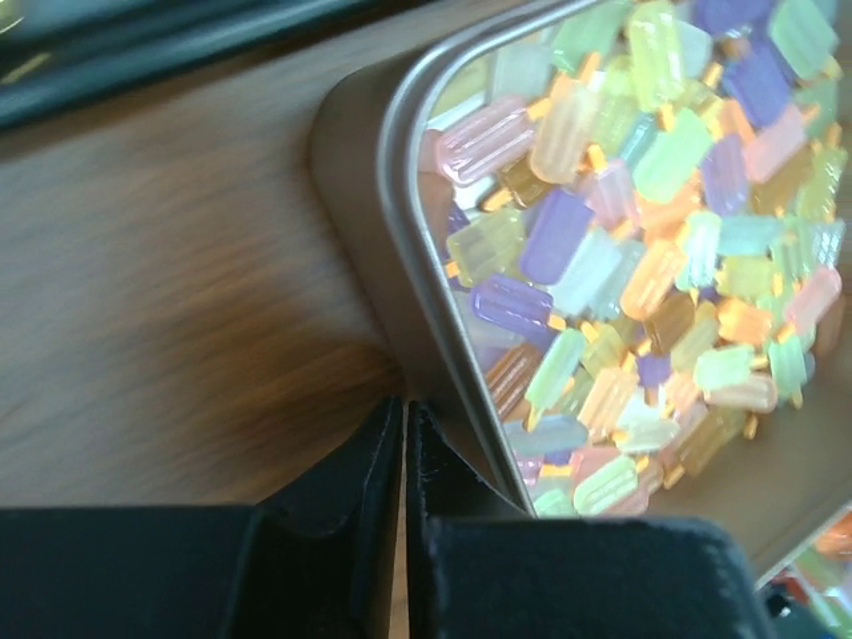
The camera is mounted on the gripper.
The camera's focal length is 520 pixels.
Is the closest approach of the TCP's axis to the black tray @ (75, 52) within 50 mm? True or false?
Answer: False
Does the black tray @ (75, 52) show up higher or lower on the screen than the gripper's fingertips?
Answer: Higher
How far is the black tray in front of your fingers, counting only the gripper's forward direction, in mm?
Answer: 23 mm
